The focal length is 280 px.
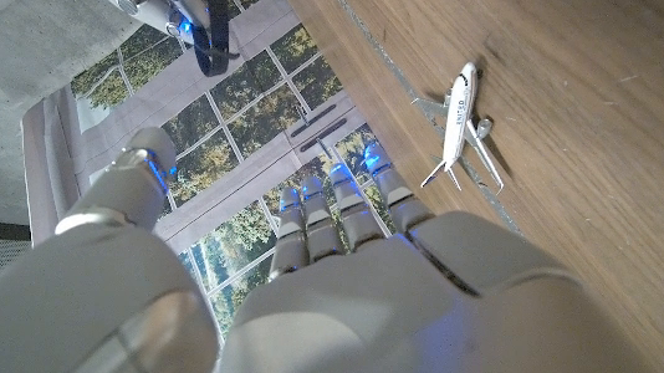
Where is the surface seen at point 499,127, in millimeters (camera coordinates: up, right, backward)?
(44, 136, -235)

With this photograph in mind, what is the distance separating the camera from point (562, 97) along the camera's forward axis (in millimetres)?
171

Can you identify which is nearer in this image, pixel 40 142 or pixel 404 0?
pixel 404 0

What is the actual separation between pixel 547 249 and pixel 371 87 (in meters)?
0.325

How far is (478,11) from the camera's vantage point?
0.195m

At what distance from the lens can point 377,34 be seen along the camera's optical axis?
35.2cm

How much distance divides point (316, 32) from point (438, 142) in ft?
1.383

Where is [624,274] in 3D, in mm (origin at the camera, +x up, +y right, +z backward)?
(-54, 195, -198)

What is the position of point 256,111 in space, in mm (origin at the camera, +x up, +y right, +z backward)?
(171, -188, -682)

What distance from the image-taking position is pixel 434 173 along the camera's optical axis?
0.315 meters

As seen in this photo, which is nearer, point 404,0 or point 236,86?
point 404,0

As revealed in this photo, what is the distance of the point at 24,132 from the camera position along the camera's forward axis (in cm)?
76.6

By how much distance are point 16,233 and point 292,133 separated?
57.93 inches

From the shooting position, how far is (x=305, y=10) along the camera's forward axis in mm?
616

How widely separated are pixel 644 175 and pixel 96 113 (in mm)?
1072

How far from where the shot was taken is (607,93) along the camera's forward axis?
14.9 centimetres

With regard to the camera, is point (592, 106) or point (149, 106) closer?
point (592, 106)

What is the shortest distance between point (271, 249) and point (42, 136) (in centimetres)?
77.6

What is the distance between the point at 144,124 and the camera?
0.733 m

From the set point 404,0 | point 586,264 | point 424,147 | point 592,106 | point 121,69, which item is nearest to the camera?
point 592,106

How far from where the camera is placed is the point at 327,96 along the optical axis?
0.661 m

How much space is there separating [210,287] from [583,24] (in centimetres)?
63.8

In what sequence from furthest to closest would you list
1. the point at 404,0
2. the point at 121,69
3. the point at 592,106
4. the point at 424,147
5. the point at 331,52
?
the point at 121,69 > the point at 331,52 > the point at 424,147 > the point at 404,0 > the point at 592,106
